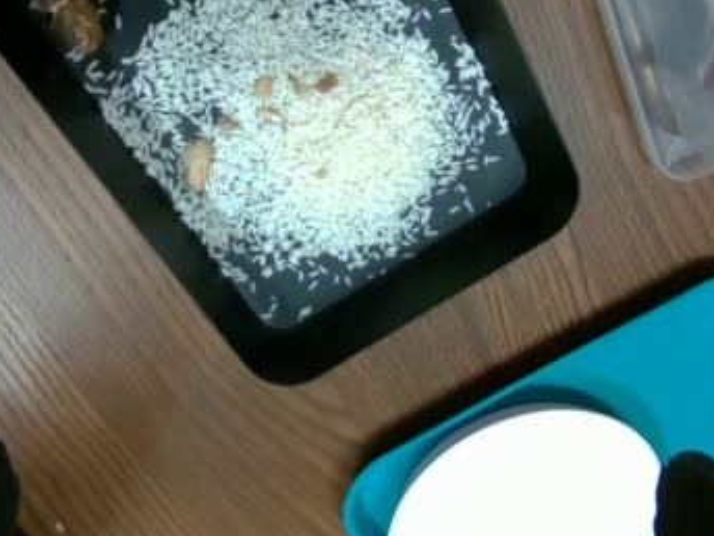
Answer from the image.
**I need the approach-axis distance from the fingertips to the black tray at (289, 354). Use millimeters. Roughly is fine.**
About 229 mm.

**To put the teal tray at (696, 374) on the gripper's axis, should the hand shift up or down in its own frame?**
Down.

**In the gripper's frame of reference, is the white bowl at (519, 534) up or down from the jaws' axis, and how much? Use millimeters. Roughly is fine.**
Down: 309 mm.

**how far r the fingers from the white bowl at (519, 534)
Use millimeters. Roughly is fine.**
About 416 mm.

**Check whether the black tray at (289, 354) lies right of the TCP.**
No.

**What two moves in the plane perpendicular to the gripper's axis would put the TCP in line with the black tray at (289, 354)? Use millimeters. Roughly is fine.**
Left: 28 mm; down: 144 mm.

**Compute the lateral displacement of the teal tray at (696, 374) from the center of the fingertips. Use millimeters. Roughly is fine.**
Right: 229 mm.

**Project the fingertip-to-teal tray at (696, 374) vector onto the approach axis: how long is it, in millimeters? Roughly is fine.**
About 281 mm.

